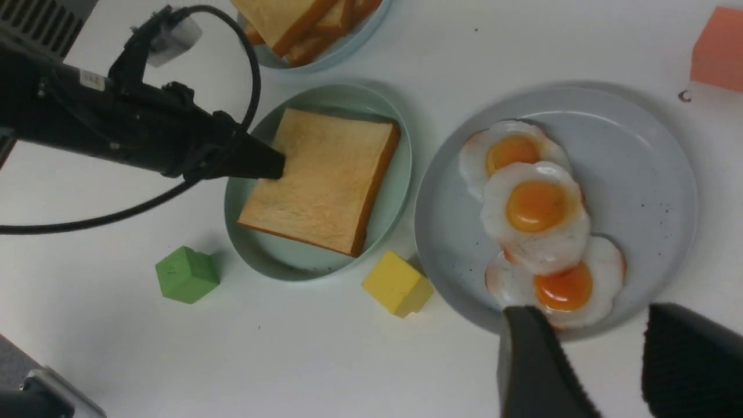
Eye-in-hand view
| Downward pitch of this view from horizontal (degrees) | 56° |
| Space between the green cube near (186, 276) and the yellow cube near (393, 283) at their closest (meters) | 0.17 m |
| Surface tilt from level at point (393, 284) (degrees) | 1° |
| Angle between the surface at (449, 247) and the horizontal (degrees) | 9° |
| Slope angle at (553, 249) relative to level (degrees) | 8° |
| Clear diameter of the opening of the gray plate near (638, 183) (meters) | 0.18 m |
